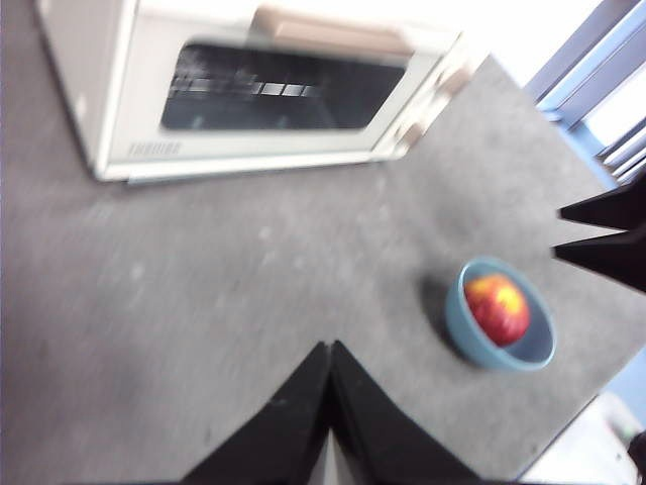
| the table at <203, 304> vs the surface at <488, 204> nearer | table at <203, 304> |
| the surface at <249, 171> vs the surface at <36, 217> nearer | surface at <36, 217> |
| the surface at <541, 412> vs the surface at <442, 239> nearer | surface at <541, 412> |
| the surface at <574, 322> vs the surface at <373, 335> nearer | surface at <373, 335> |
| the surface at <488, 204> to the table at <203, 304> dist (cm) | 46.7 |
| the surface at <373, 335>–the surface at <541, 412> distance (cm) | 21.0 |
